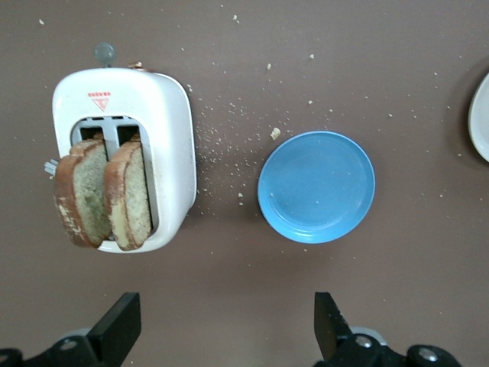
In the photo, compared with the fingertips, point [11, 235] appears higher.
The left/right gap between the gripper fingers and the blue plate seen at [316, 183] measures 5 inches to the right.
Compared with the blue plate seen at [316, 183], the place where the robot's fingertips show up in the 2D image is lower.
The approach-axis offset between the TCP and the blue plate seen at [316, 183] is 14 inches.
